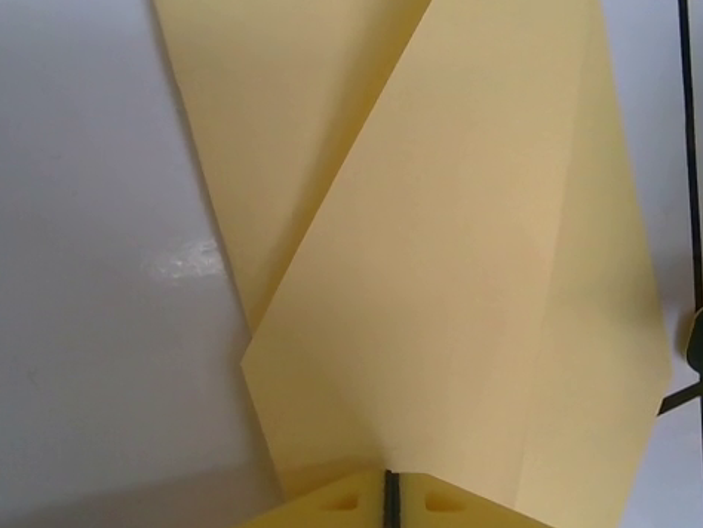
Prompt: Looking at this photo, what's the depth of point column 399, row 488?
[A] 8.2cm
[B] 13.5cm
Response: A

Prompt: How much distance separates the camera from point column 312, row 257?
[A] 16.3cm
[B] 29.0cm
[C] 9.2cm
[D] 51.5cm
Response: C

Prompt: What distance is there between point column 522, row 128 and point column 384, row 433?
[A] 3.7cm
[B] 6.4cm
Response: B

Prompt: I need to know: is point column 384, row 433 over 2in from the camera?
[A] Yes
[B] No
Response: A

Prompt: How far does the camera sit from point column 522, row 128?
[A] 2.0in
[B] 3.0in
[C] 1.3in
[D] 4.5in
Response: D

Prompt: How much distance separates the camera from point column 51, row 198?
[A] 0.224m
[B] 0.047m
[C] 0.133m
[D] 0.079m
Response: D

